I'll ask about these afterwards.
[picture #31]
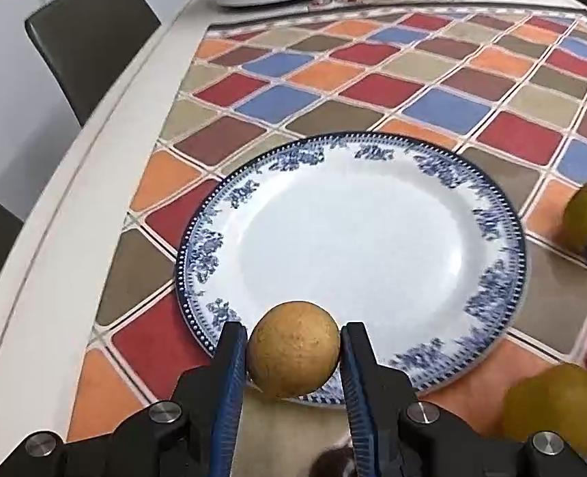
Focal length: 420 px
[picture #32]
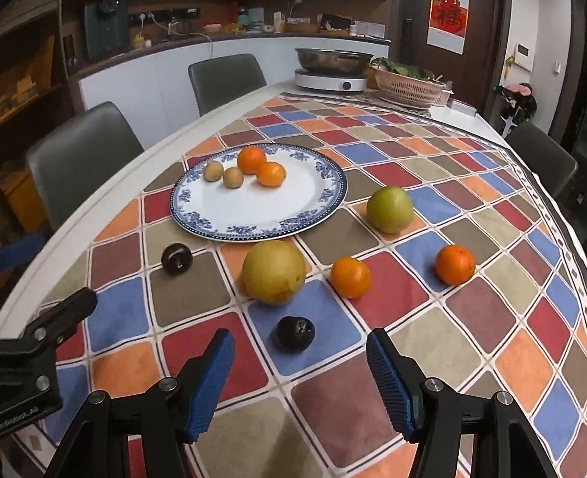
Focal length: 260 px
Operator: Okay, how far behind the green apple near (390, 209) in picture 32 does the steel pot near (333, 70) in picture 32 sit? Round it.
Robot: about 0.46m
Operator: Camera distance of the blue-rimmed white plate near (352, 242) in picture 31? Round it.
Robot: about 0.26m
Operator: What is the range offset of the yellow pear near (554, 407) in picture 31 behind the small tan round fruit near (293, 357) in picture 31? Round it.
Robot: about 0.03m
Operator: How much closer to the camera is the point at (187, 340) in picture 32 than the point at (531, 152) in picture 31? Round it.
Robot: 0.13m
